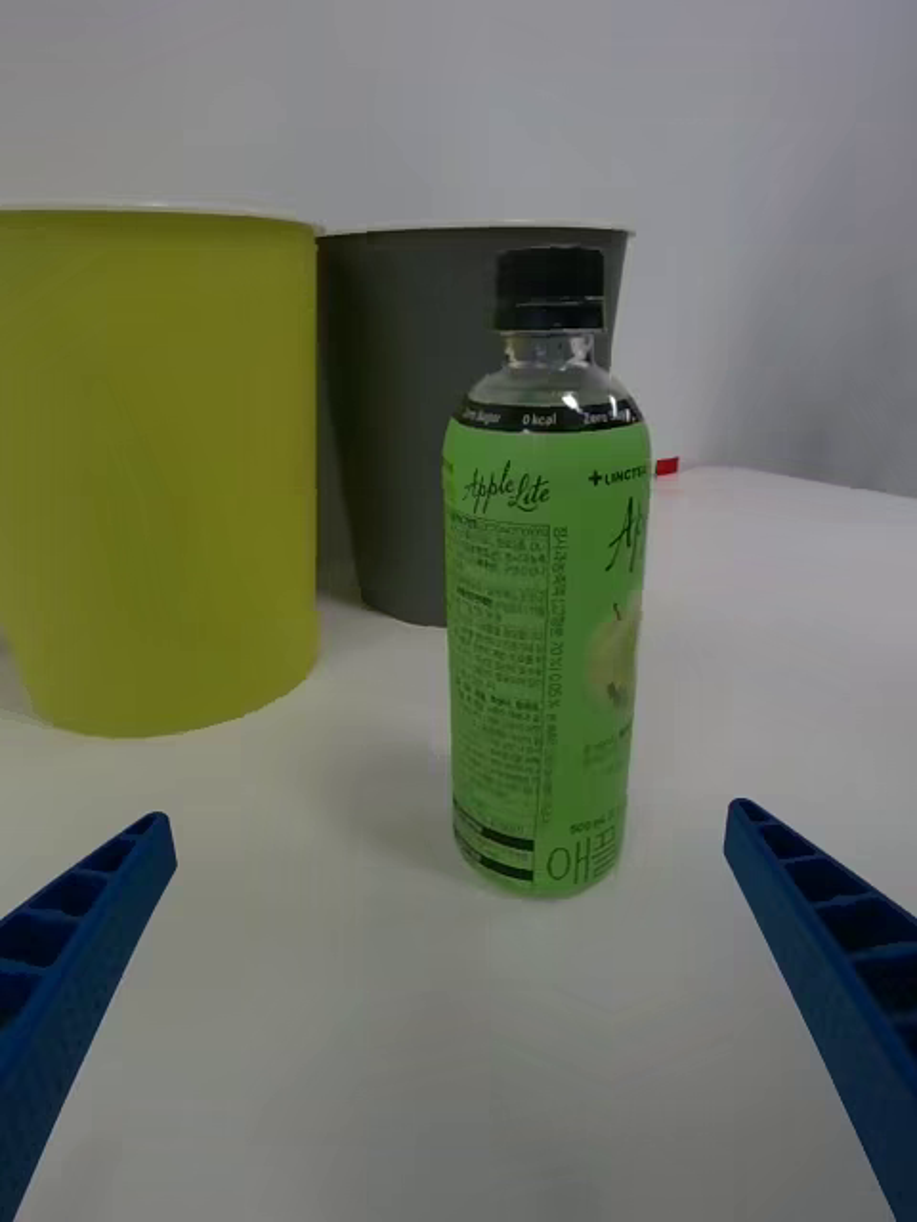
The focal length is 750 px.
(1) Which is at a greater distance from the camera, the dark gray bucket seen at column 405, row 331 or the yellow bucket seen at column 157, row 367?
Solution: dark gray bucket
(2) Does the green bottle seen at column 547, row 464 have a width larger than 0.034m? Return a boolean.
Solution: true
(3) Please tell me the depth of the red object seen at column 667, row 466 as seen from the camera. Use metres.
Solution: 0.841
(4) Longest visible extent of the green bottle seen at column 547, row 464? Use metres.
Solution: 0.201
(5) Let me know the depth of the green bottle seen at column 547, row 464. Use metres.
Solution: 0.201
